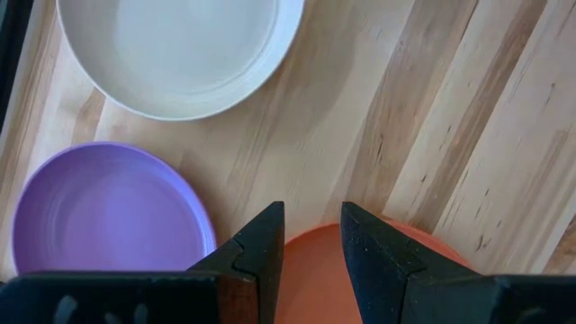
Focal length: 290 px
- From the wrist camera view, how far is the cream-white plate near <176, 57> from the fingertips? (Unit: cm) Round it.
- 21 centimetres.
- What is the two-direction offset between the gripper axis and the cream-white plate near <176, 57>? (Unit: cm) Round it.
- 11 centimetres left, 6 centimetres up.
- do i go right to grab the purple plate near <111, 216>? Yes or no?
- No.
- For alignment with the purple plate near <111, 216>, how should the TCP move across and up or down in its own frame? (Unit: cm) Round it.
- 18 centimetres left, 8 centimetres down.
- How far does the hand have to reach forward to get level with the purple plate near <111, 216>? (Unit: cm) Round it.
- 14 centimetres.
